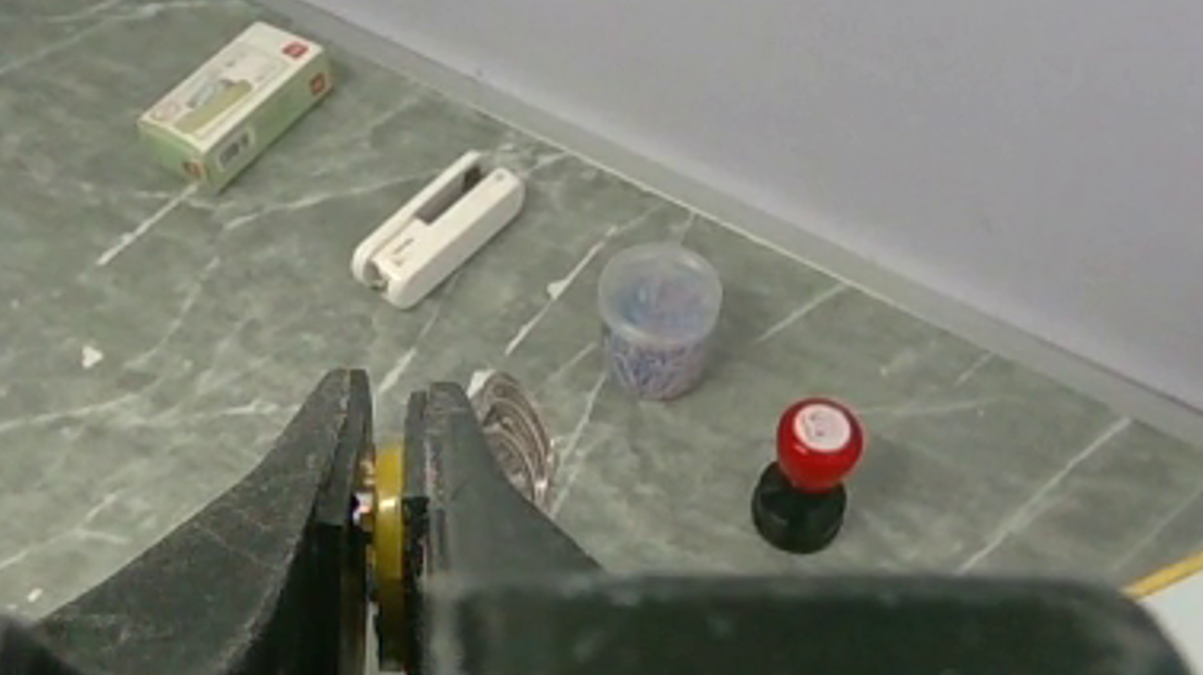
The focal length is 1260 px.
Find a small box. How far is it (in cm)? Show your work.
Position in the image: (227, 113)
Edge pixels: (167, 164), (310, 42)
Size in the image = sqrt((310 - 167)^2 + (164 - 42)^2) = 188 px
Physical size: about 11.6 cm
Distance from the camera = focal length * physical size / size in the image = 1260 * 11.6 / 188 = 77.7 cm
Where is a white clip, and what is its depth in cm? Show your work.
Position in the image: (469, 202)
Edge pixels: (414, 201), (467, 261)
Size in the image = sqrt((467 - 414)^2 + (261 - 201)^2) = 80 px
Physical size: about 4.4 cm
Distance from the camera = focal length * physical size / size in the image = 1260 * 4.4 / 80 = 69.3 cm
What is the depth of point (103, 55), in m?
0.83
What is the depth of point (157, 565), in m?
0.09
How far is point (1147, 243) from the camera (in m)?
0.58
